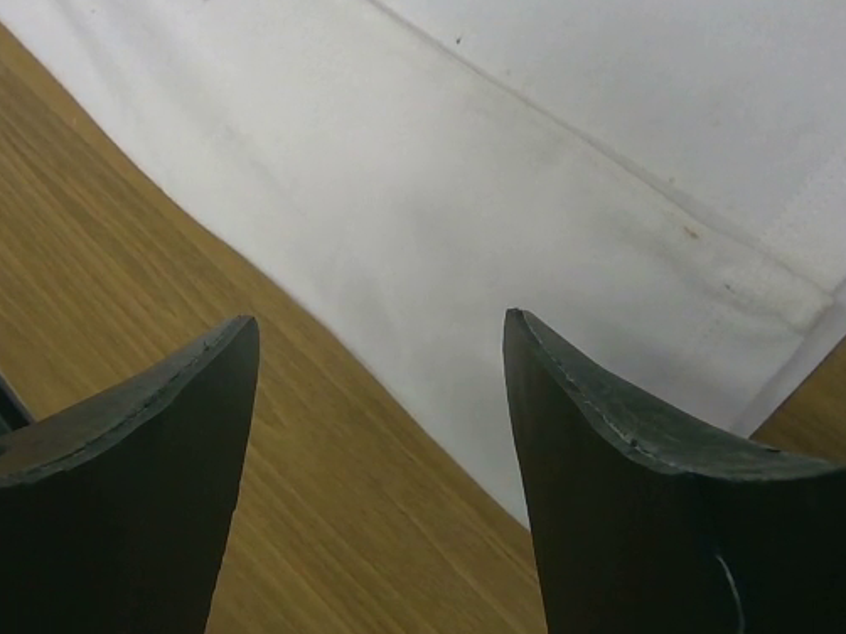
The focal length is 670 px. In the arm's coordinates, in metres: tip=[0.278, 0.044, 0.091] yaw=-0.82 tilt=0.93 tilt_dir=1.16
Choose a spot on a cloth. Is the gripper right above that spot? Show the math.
Cloth: pixel (705, 140)
Where the gripper would land: (486, 294)
Error right in the image ≈ 0.062 m
Error up in the image ≈ 0.043 m
Image right, in the arm's axes = (cos(yaw), sin(yaw)) = (cos(-0.82), sin(-0.82)) = (0.682, -0.731)
Image up, in the arm's axes = (-sin(yaw), cos(yaw)) = (0.731, 0.682)
Move = error right × image right + error up × image up = 0.062 × (0.682, -0.731) + 0.043 × (0.731, 0.682) = (0.074, -0.016) m
Target = tip + move = (0.278, 0.044) + (0.074, -0.016) = (0.352, 0.028) m
Length of the move = √(0.074² + (-0.016)²) = 0.076 m
Lined up (within 0.02 m)? 0.076 ≥ 0.02, so no
